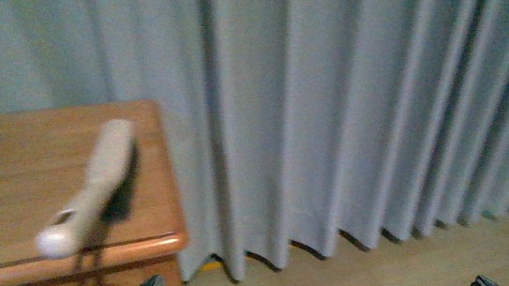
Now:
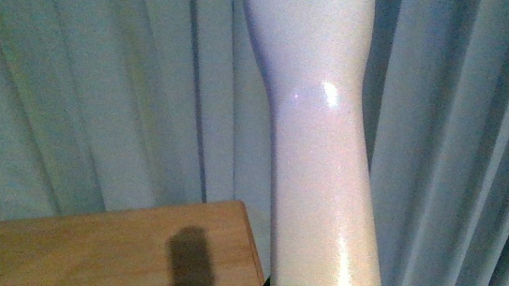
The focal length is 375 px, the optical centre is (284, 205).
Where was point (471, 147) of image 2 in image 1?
[392, 35]
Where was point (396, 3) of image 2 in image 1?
out of view
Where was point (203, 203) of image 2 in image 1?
[109, 101]
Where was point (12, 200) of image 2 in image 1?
out of view
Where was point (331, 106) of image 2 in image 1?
moved
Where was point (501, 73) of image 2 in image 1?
out of view
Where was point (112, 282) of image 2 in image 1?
out of view
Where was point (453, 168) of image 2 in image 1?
[376, 59]
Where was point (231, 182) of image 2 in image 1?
[136, 75]
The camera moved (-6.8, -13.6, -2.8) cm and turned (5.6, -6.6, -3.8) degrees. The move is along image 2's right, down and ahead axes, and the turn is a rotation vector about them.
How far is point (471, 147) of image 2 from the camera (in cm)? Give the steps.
Match in image 1: (392, 35)
Lens distortion: small
With the camera's turn undone = (392, 35) rotated by (-5.6, 6.6, 3.8) degrees = (445, 80)
Disparity in y = 80 - 147 = -67 px
Pixels from centre = 80 - 205 = -125 px
Depth = (focal length × move down - pixels from centre × move ahead) / disparity = (375 × (-13.6) - (-125) × (-2.8)) / (-67) = (-5100 - 350) / (-67) = -5450 / (-67) = 81.3 cm
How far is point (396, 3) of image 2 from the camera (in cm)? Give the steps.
Match in image 1: out of view, so can't triangulate
Depth ≈ 59.8 cm
